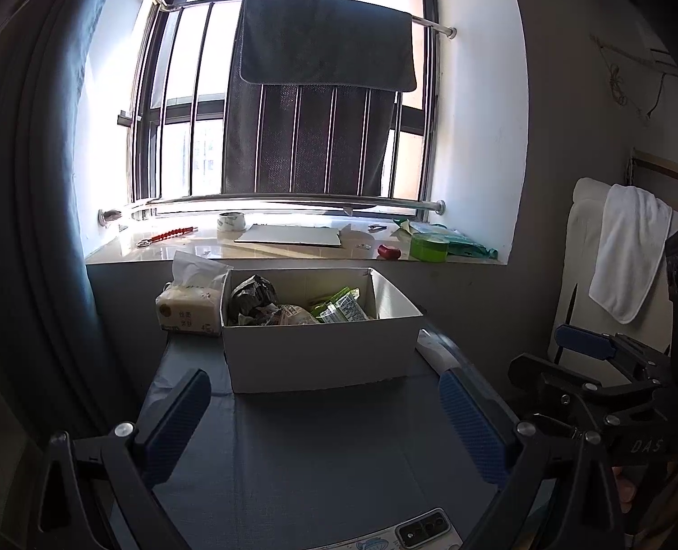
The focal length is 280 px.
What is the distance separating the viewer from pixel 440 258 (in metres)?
0.66

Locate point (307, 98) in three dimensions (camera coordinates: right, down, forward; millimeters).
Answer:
(-102, -627, 834)

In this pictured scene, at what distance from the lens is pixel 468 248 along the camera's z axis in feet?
2.50

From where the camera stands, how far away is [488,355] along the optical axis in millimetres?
852

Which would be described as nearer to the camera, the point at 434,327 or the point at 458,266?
the point at 434,327

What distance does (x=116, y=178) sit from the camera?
650mm

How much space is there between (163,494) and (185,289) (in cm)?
37.9

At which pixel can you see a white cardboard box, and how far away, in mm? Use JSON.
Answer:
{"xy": [319, 356], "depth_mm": 366}

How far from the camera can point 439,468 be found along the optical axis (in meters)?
0.27

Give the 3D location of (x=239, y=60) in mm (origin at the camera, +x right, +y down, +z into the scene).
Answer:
(-332, -760, 708)

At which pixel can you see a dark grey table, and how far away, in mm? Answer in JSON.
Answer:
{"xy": [314, 464], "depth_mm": 268}

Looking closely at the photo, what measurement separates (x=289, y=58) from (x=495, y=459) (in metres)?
1.06

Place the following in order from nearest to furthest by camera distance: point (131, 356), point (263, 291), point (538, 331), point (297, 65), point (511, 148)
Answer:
point (263, 291), point (131, 356), point (511, 148), point (297, 65), point (538, 331)

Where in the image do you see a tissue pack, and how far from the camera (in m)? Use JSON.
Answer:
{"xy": [190, 309], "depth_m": 0.455}

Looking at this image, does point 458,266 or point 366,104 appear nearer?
point 458,266

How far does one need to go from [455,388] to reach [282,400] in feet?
1.06

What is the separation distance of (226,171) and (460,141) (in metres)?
0.88

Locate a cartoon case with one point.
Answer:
[391,541]

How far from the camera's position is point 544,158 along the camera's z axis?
61.3 cm

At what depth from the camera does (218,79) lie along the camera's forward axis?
2.411ft

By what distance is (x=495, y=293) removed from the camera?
752mm
